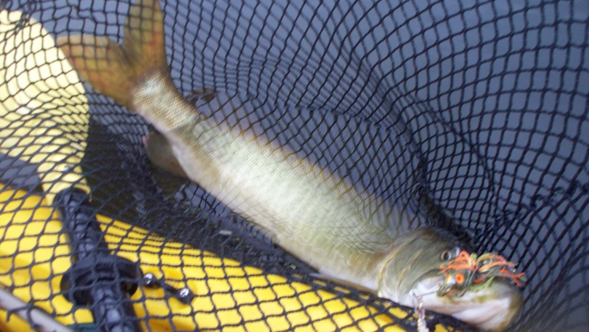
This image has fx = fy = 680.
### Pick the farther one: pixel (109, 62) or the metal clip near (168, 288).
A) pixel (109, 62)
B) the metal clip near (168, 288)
A

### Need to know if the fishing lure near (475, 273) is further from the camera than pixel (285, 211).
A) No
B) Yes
A

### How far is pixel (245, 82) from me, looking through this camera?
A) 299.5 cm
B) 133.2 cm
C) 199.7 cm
B

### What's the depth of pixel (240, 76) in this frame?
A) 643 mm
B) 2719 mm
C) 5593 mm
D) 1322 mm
D

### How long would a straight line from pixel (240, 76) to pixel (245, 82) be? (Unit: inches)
0.7 in

